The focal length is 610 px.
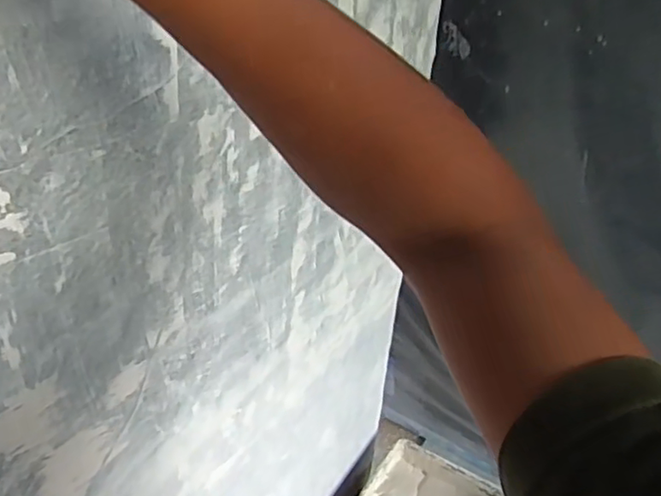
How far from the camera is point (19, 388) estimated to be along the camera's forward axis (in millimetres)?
429

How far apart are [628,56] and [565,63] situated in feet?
0.265

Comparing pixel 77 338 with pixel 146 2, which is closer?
pixel 146 2

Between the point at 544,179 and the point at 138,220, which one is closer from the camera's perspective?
the point at 138,220

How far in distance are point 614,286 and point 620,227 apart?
11.6 cm

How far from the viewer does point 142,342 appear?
0.534 meters

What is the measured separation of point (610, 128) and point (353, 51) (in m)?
0.649

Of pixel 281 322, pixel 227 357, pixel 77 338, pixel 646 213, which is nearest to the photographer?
pixel 77 338

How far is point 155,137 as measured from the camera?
1.535 feet

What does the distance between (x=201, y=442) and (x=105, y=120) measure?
40.2cm

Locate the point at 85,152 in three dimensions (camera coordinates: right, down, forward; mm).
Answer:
(-168, -64, 418)

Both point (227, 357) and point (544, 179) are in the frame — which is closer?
point (227, 357)

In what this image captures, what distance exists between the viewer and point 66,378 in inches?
18.41

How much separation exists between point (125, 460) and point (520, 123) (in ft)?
2.302

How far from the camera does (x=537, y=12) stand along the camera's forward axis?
80.2 centimetres

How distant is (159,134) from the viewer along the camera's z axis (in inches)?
18.54

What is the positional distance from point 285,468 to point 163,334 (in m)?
0.475

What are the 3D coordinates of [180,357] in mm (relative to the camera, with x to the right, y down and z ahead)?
(-149, 109, 587)

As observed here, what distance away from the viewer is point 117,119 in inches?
17.03

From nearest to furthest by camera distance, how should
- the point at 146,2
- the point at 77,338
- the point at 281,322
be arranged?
1. the point at 146,2
2. the point at 77,338
3. the point at 281,322

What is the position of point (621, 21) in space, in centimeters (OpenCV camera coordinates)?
(32.6, -25.1, 73.6)

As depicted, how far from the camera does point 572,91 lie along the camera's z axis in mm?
837

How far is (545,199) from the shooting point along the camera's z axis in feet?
3.145
